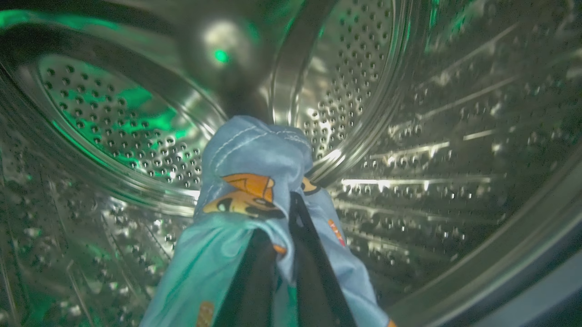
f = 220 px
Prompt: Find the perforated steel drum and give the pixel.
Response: <409, 136>

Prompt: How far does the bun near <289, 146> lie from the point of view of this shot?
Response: No bun in this image.

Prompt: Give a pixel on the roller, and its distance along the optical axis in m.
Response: Not in this picture.

